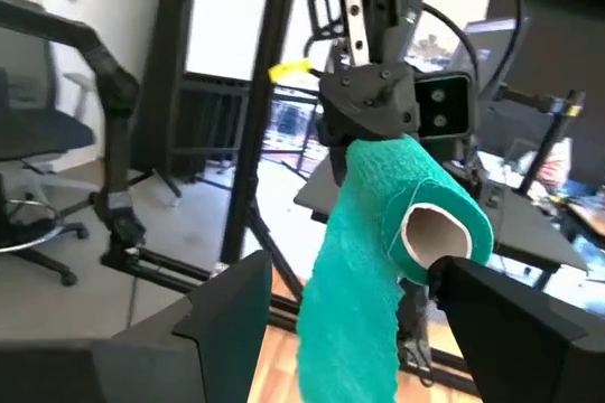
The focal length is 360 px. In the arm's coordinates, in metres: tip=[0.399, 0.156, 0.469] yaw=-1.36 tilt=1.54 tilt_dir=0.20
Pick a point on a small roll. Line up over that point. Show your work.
Small roll: pixel (407, 190)
Going straight down, the gripper lands at: (332, 336)
Gap right in the picture: about 0.010 m
Gap up in the picture: about 0.014 m
Picture right, in the arm's axes = (cos(yaw), sin(yaw)) = (cos(-1.36), sin(-1.36)) = (0.209, -0.978)
Picture up, in the arm's axes = (-sin(yaw), cos(yaw)) = (0.978, 0.209)
Move = gap right * picture right + gap up * picture up = 0.010 * (0.209, -0.978) + 0.014 * (0.978, 0.209) = (0.016, -0.007) m
Goal = tip + move = (0.399, 0.156) + (0.016, -0.007) = (0.415, 0.149) m
Length of the move = sqrt(0.016^2 + (-0.007)^2) = 0.017 m
Lined up before moving (within 0.02 m)? 0.017 < 0.02, so yes
